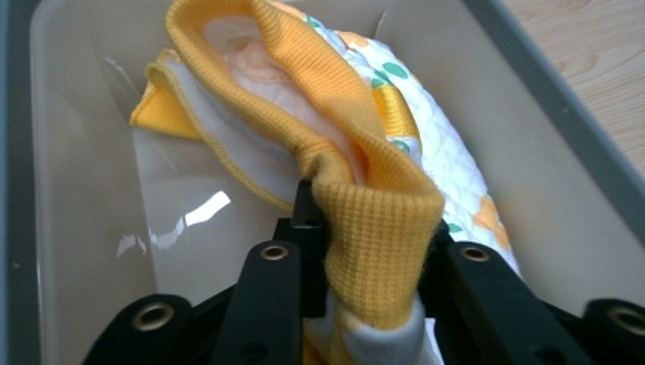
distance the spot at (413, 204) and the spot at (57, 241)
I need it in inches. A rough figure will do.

4 in.

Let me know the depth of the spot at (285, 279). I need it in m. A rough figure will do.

0.06 m.

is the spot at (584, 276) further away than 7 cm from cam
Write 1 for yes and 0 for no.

1

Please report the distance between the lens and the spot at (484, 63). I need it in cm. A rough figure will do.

16 cm.

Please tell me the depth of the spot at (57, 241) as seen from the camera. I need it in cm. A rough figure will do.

10 cm.

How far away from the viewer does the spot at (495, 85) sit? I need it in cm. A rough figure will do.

15 cm.

